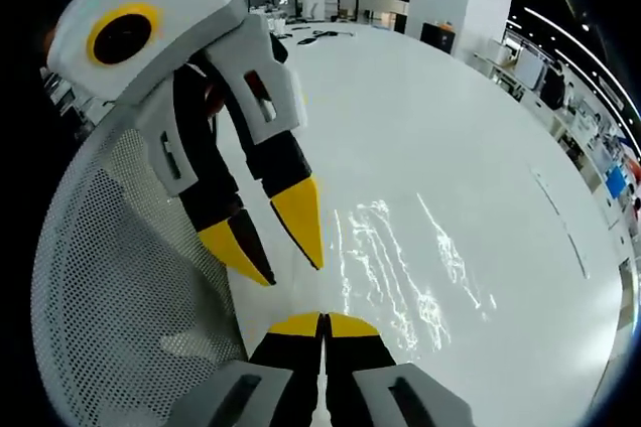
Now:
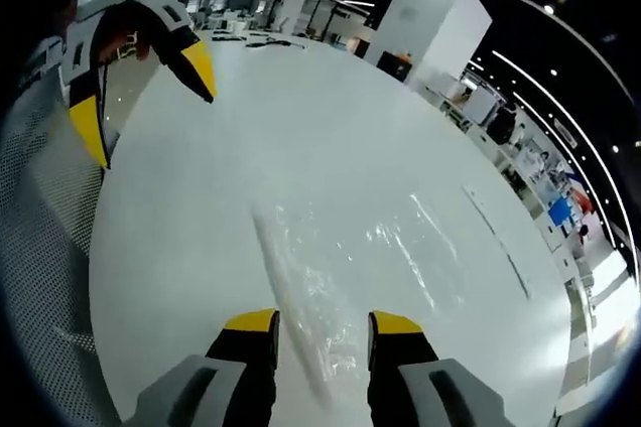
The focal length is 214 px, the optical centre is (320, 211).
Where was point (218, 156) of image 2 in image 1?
[331, 167]
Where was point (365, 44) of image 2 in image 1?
[402, 18]
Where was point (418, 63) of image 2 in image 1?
[460, 31]
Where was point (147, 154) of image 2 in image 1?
hidden
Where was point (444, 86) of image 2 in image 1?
[491, 52]
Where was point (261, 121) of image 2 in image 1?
[354, 126]
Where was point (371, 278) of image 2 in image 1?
[469, 263]
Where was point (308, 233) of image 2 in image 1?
[423, 230]
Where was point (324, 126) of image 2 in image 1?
[408, 124]
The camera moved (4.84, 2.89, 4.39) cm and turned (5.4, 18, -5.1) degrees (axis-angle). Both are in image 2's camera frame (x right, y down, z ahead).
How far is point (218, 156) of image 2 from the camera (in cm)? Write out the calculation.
Match in image 1: (331, 167)
Lens distortion: too large to triangulate
Depth by eye ≈ 21.0 cm
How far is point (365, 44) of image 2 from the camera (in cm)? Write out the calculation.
Match in image 1: (402, 18)
Lens distortion: too large to triangulate
Depth by eye ≈ 241.3 cm
